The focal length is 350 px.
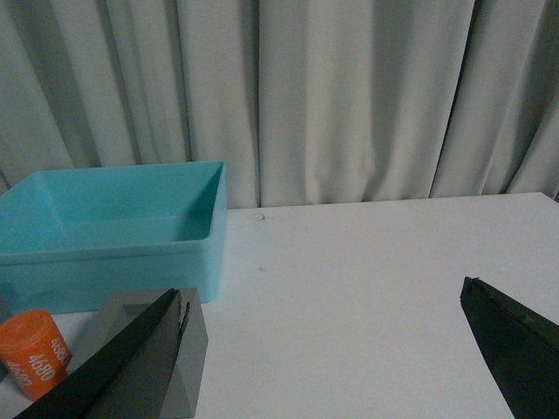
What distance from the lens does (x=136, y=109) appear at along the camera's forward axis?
1.750 feet

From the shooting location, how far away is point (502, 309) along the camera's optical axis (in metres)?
0.083

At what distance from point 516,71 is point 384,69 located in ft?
0.648

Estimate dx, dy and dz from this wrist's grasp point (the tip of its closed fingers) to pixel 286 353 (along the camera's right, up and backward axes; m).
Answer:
(-0.001, -0.130, -0.279)

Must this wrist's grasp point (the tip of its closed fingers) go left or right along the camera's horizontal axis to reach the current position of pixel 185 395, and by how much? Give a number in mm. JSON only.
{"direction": "left", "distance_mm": 93}

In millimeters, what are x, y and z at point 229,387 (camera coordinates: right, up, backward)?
(-51, -174, -346)

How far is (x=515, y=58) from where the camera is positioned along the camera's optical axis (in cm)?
51.1

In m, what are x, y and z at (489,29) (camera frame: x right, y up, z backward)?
(0.297, 0.262, -0.488)

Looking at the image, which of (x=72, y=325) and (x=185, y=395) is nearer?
(x=185, y=395)

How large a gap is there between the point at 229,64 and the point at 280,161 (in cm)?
17.2

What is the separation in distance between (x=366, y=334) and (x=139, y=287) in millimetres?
272

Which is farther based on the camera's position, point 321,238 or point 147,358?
point 321,238

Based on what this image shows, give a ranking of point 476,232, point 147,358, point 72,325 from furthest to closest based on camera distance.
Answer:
1. point 476,232
2. point 72,325
3. point 147,358

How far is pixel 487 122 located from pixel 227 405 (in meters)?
0.568

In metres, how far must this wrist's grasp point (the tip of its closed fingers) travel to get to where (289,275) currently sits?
0.389

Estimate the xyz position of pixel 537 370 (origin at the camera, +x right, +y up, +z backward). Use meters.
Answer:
(0.056, -0.034, -0.075)

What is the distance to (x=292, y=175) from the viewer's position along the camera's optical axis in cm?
60.9

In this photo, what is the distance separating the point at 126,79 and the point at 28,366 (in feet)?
1.282

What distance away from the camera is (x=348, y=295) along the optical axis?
1.473 ft

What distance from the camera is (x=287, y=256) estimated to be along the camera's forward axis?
1.707 ft

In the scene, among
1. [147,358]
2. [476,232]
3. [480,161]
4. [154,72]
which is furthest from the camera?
[480,161]

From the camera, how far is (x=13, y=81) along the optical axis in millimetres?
501

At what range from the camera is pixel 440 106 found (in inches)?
21.71

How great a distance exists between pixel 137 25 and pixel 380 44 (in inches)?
13.52

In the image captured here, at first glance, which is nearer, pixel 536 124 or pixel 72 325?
pixel 72 325

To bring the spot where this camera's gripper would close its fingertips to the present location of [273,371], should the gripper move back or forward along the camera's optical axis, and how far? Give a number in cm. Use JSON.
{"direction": "forward", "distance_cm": 26.0}

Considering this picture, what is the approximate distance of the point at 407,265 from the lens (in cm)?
49.6
